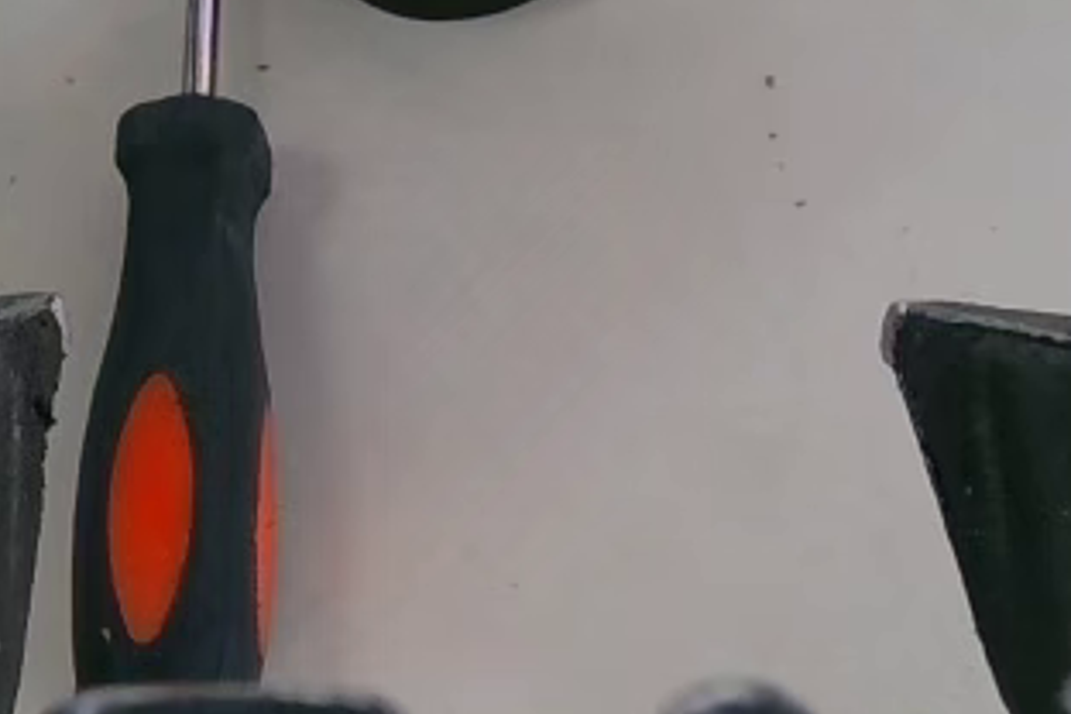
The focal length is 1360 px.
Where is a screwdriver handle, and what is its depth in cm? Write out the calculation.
Position in the image: (176, 523)
Endpoints: (97, 391), (266, 391)
Size in the image = 266 − 97 = 169 px
True size ≈ 2.2 cm
Depth = focal length × true size / size in the image = 1360 × 2.2 / 169 = 17.7 cm
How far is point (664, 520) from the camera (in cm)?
18.2
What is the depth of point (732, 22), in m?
0.21
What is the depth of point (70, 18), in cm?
22.4
